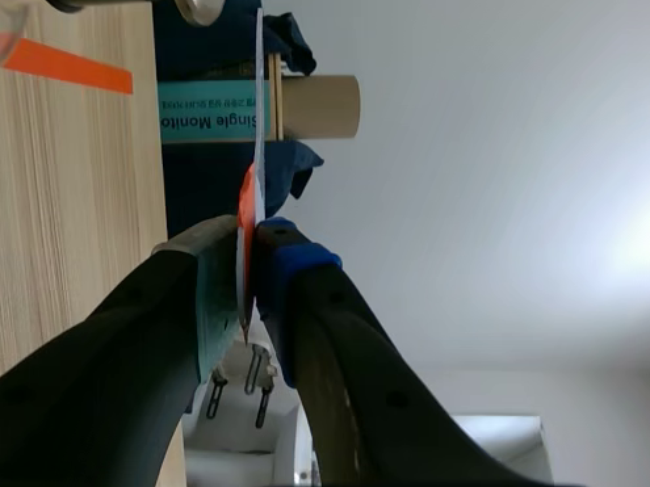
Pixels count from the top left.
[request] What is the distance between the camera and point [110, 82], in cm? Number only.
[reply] 39.8
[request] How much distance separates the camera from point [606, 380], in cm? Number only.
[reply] 235.5
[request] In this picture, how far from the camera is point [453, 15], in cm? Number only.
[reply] 101.2
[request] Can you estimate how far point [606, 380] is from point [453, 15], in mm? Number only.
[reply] 1981
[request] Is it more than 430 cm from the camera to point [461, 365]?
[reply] no
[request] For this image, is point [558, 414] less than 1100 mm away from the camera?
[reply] no
